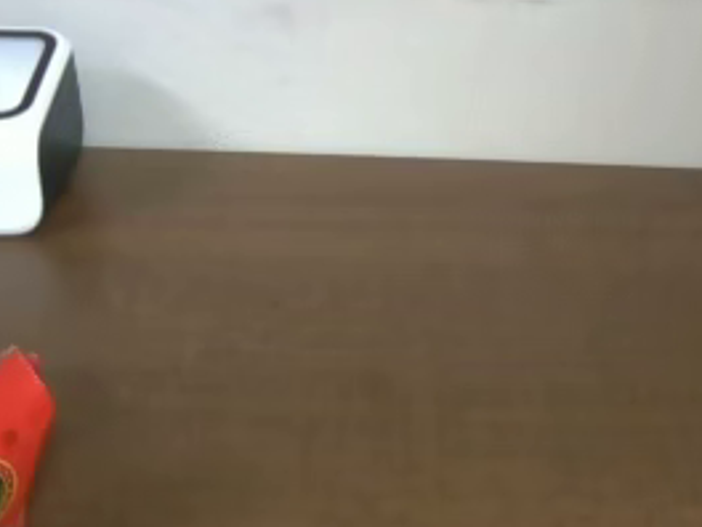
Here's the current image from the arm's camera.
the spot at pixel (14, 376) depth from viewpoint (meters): 0.332
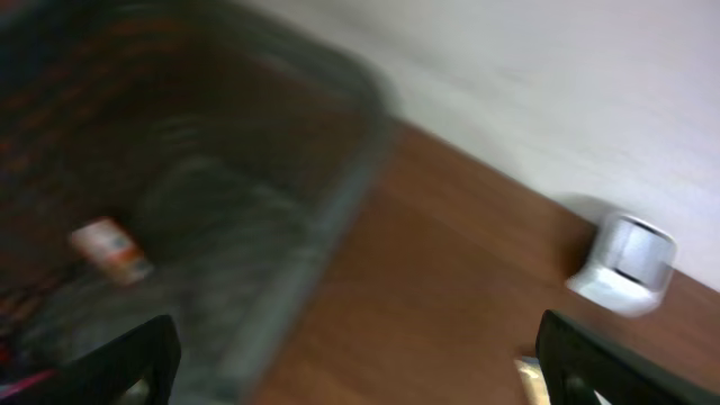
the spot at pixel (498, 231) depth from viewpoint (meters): 0.598
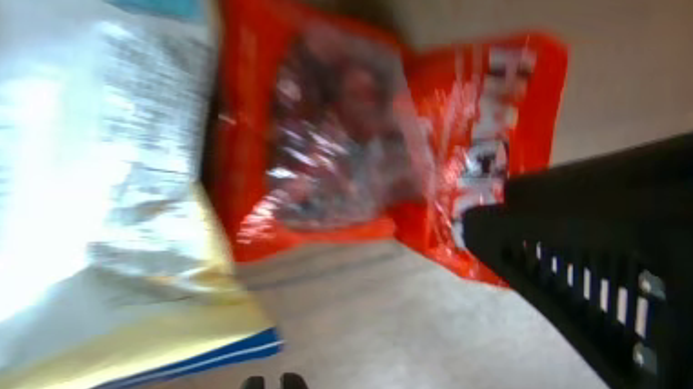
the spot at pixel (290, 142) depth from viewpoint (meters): 0.210
